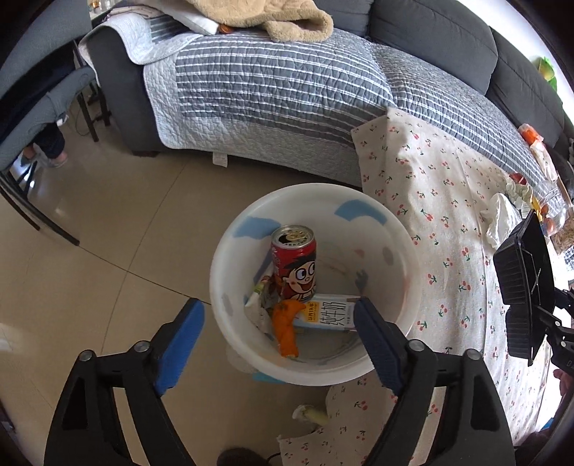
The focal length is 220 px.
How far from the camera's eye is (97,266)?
17.79 inches

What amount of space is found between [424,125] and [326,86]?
0.607ft

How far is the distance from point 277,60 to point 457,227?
1.271 feet

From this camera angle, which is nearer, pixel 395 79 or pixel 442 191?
pixel 442 191

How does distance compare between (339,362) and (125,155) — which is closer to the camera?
(339,362)

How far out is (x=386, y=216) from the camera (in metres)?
0.19

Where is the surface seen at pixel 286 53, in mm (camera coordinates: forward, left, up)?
(287, -11, 339)

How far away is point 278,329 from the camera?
0.25 metres

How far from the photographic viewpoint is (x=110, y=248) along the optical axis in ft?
1.57

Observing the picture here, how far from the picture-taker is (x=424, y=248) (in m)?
0.19

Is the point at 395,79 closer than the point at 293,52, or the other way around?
the point at 293,52

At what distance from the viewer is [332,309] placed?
271mm

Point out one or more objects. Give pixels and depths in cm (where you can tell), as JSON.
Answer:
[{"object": "orange peel", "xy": [285, 331], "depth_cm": 24.7}, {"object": "beige blanket", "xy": [280, 14]}, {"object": "milk carton", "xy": [328, 314], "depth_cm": 26.9}, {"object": "red drink can", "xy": [294, 265], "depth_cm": 23.4}, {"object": "white bin", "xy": [222, 286], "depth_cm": 18.2}, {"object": "grey striped sofa", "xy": [280, 82], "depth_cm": 32.6}]

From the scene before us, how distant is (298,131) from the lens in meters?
0.41

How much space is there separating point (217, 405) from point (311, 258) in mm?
377

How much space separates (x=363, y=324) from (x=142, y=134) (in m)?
0.72

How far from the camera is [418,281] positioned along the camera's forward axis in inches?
6.10

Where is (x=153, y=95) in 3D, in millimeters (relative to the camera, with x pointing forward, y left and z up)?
(370, 300, 347)
